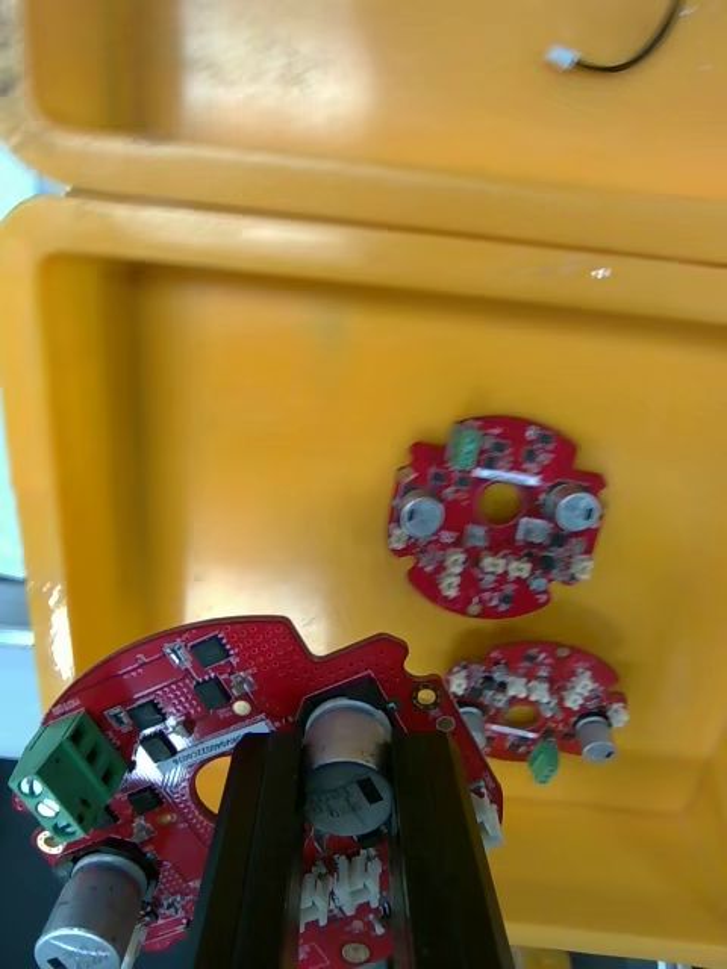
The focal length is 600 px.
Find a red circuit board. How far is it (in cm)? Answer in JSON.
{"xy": [468, 563], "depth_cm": 26.0}
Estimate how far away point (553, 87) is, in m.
0.20
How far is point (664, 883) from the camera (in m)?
0.30
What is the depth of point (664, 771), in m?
0.32
